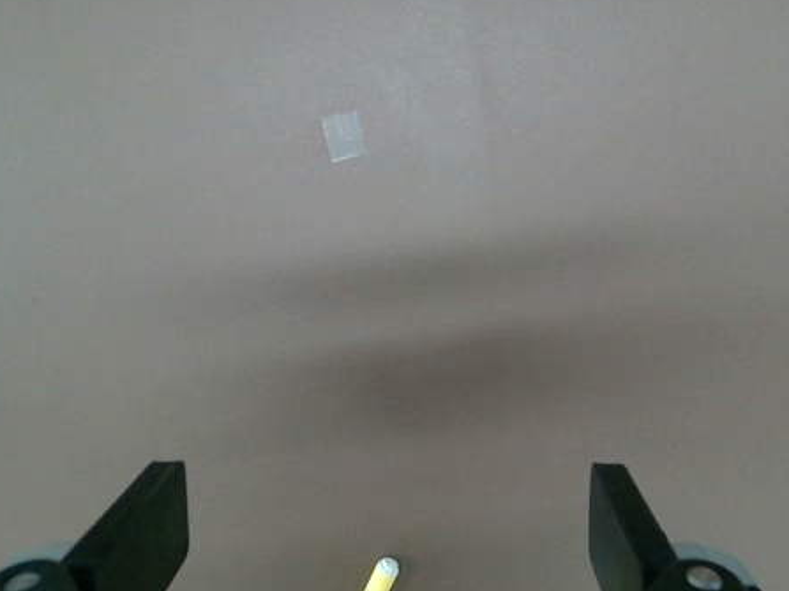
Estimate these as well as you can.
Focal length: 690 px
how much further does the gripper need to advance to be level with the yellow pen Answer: 11.4 inches
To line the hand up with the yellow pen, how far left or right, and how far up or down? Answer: 0.9 inches left, 8.1 inches down
